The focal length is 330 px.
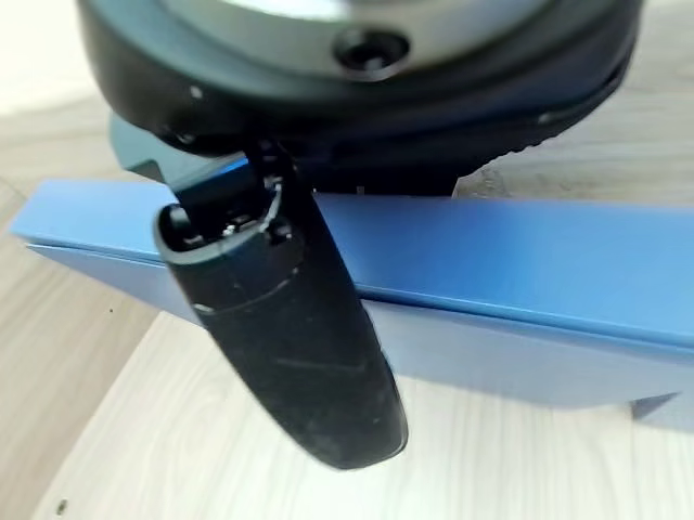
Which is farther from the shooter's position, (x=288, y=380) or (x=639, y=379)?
(x=639, y=379)

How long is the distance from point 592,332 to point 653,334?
0.040 ft

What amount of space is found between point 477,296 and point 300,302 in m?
0.05

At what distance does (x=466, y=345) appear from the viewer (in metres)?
0.12

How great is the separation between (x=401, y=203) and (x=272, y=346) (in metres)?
0.06

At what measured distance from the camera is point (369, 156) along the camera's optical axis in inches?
2.41

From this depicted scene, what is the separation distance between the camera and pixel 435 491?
0.21 m

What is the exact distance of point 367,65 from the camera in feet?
0.14

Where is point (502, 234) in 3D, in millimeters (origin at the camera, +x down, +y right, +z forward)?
(-10, 41, 87)

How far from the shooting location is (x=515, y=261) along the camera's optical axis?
84mm

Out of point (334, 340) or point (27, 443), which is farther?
point (27, 443)

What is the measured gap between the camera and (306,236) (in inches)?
2.42

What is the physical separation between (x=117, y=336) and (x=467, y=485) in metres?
0.39

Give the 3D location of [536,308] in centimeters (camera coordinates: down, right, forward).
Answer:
(0.9, 4.6, 7.9)

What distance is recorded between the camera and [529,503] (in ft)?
0.62

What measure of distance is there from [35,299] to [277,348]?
1.300 ft

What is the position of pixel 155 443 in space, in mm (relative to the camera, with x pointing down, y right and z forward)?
(166, -184, 315)

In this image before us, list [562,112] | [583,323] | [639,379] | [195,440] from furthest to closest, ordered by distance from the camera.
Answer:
[195,440] → [639,379] → [583,323] → [562,112]

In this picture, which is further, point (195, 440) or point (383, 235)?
point (195, 440)

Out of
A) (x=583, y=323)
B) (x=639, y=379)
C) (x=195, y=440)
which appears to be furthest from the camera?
(x=195, y=440)

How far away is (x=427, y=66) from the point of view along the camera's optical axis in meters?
0.04

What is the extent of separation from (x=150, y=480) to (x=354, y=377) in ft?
1.08

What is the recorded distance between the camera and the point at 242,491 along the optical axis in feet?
0.83
